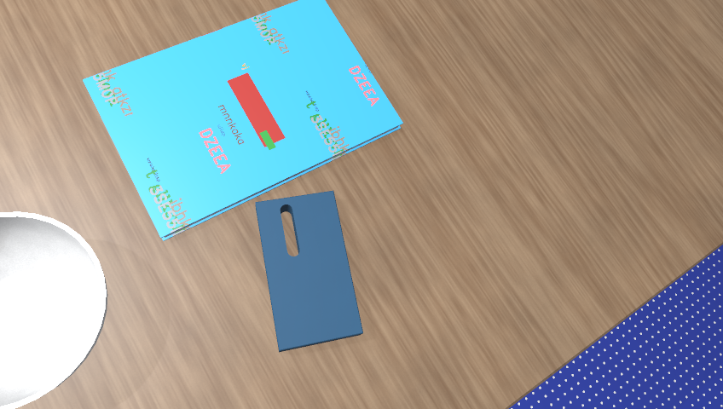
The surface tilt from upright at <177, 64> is 90°.
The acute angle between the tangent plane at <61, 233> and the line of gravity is 15°.
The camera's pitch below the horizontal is 69°.
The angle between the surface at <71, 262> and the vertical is 41°.
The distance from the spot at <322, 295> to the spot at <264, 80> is 0.17 metres.
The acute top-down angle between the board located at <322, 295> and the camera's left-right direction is 78°.
